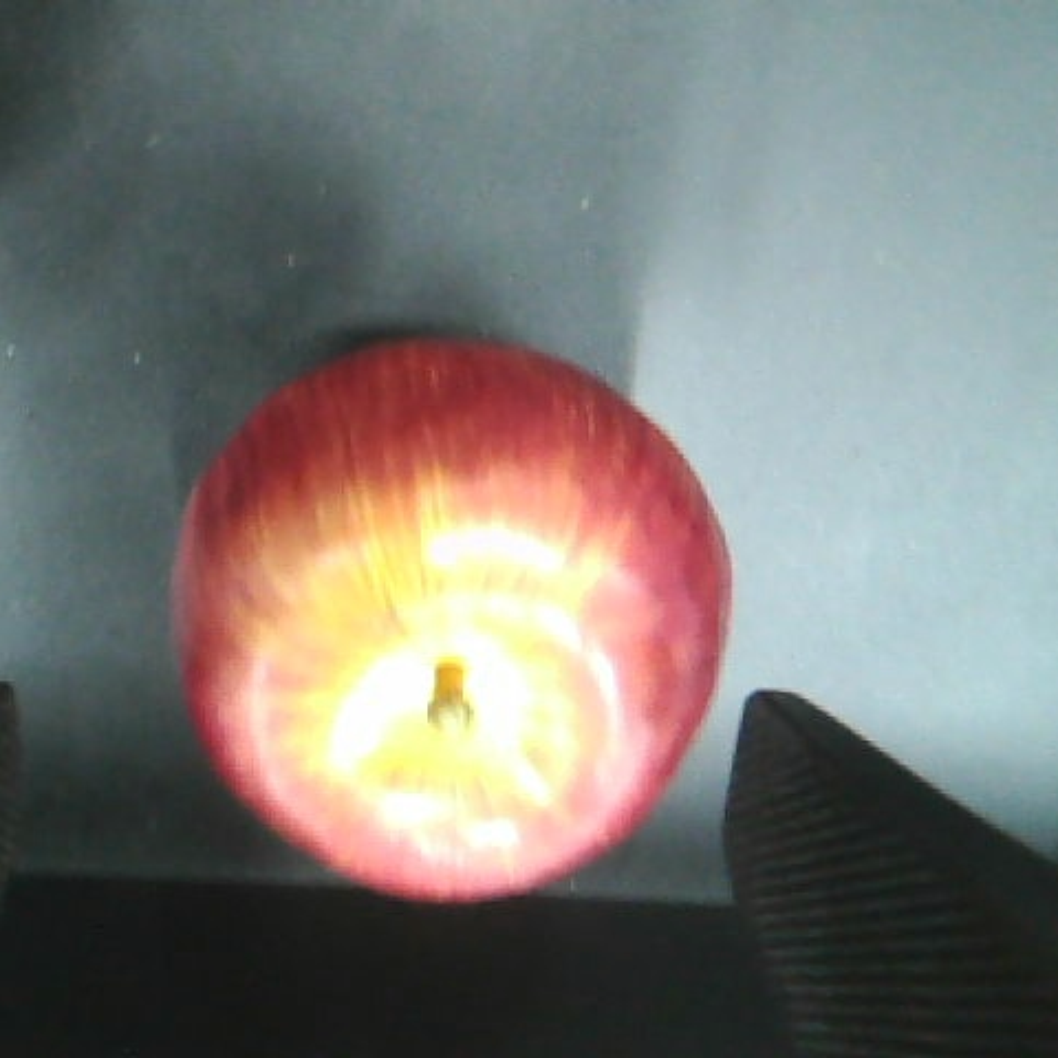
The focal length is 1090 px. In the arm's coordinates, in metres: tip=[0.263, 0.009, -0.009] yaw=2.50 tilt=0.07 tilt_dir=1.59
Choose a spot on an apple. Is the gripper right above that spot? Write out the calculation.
Apple: at (452, 589)
Spot straight below the gripper: (388, 679)
Offset right in the picture ≈ 0.007 m
Offset up in the picture ≈ 0.013 m
Picture right, in the arm's axes = (cos(yaw), sin(yaw)) = (cos(2.50), sin(2.50)) = (-0.801, 0.598)
Picture up, in the arm's axes = (-sin(yaw), cos(yaw)) = (-0.598, -0.801)
Move = offset right · picture right + offset up · picture up = 0.007 · (-0.801, 0.598) + 0.013 · (-0.598, -0.801) = (-0.013, -0.006) m
Target = tip + move = (0.263, 0.009) + (-0.013, -0.006) = (0.250, 0.003) m
Length of the move = √((-0.013)² + (-0.006)²) = 0.014 m
Lined up (within 0.02 m)? 0.014 < 0.02, so yes
